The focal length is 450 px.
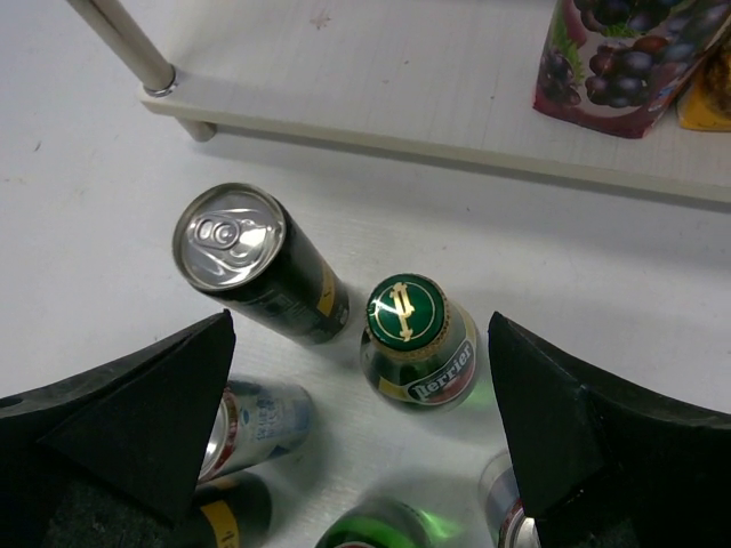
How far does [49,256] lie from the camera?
391 mm

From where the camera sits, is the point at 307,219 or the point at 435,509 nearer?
the point at 435,509

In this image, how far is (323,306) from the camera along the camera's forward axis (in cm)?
27.1

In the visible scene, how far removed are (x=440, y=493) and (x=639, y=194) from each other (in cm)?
25.5

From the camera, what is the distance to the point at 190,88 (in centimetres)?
33.5

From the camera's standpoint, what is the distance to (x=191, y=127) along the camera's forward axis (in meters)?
0.383

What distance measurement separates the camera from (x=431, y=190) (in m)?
0.353

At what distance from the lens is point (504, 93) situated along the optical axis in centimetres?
29.5

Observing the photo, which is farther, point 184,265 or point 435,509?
point 435,509

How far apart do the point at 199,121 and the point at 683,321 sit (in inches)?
15.71

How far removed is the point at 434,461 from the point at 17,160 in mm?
468

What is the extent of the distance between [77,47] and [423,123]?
1.301 feet

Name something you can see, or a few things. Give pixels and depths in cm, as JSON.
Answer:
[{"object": "dark can", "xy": [257, 268], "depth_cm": 19.7}, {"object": "gold-marked cap", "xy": [417, 336], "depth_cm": 13.9}, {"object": "blue-silver can", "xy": [260, 421], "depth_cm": 22.5}]

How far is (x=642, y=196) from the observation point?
0.326 metres

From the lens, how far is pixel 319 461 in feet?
1.016

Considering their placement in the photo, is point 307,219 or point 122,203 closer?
point 307,219

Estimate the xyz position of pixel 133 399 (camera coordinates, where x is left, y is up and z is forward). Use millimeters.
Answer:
(49, -26, 90)

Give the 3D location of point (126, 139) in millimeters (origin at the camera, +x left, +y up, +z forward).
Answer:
(231, 123, 414)
